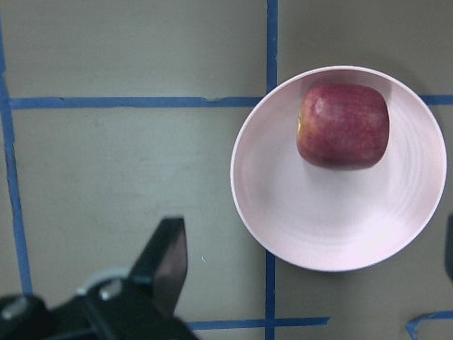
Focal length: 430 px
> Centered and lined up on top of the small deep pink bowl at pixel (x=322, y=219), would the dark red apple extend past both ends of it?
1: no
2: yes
1
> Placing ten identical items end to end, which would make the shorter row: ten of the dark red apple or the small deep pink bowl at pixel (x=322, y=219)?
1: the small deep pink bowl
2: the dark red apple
2
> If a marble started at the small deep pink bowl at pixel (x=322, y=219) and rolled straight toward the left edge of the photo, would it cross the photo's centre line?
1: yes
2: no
1
